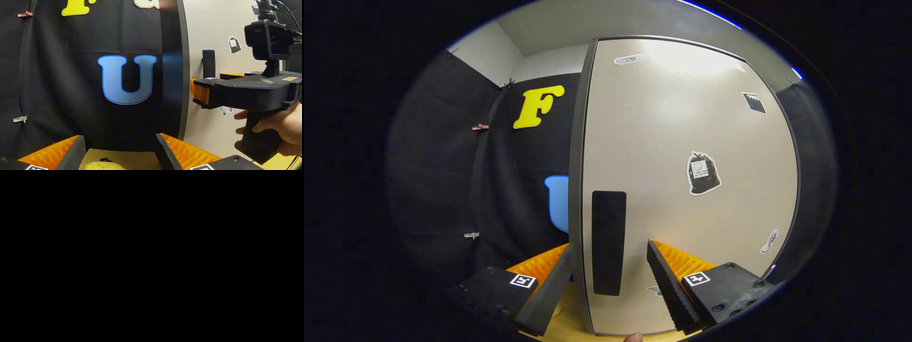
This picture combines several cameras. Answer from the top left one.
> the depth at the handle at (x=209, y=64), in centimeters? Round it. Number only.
30
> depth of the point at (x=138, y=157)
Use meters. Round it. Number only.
0.76
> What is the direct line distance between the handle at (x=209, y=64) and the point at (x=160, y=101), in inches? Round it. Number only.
22
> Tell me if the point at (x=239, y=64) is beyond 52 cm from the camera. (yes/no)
No
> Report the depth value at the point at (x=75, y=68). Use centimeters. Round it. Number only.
73
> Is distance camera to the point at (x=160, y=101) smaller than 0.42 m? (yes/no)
No
